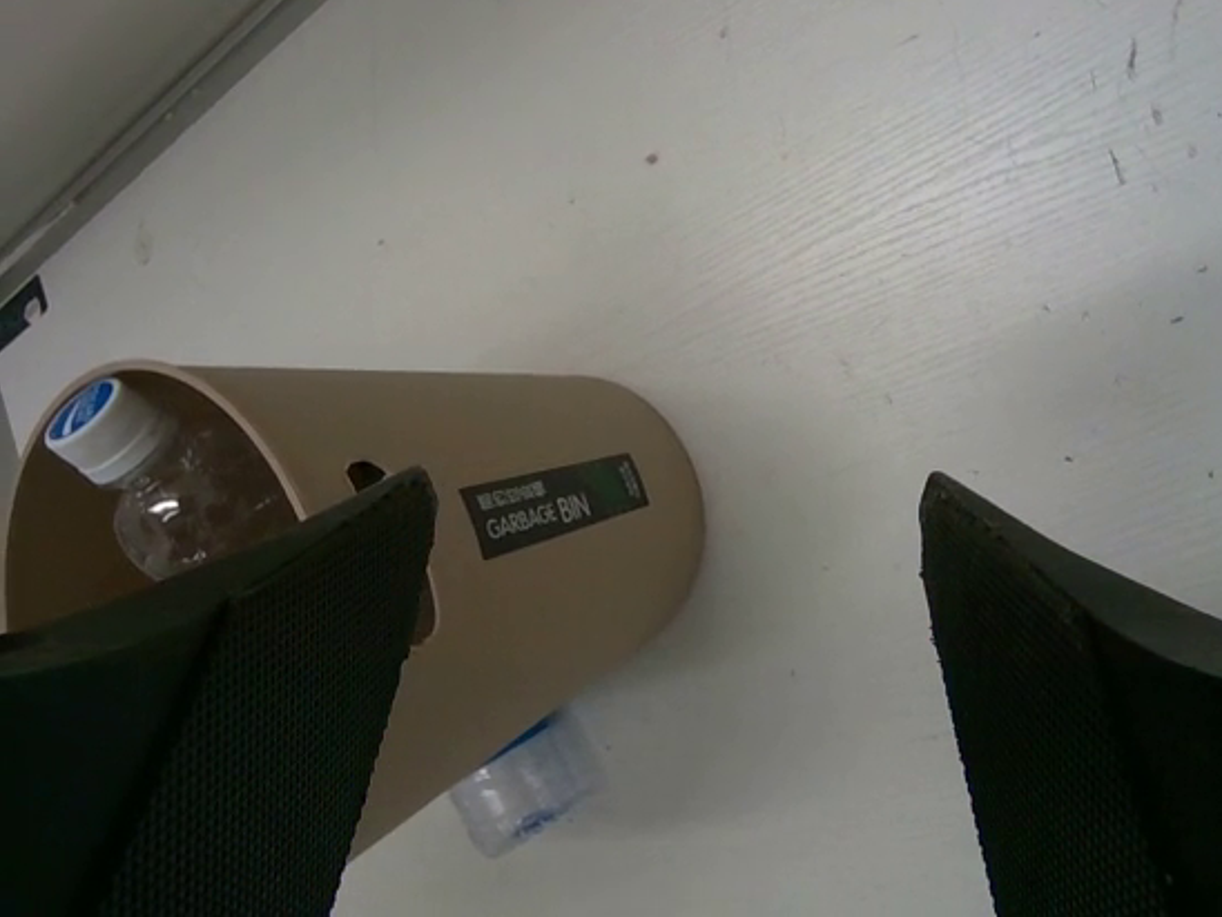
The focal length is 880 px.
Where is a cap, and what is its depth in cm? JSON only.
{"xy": [110, 427], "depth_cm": 28.1}
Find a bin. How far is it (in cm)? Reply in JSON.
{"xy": [565, 558], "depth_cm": 34.5}
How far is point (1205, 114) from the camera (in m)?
0.35
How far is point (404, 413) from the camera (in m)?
0.31
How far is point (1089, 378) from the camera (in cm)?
37.6
